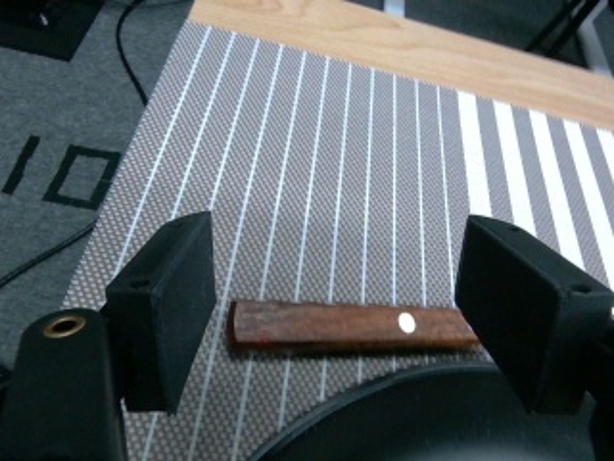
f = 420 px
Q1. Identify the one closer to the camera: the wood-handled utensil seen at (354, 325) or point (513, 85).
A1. The wood-handled utensil seen at (354, 325).

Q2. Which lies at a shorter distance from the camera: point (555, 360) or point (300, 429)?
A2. Point (555, 360).

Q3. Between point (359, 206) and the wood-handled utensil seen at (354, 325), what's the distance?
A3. 5.9 cm.

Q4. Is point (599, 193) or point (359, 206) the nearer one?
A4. Point (359, 206).

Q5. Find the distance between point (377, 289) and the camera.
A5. 16.4 cm.

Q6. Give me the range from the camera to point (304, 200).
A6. 17.7 cm.

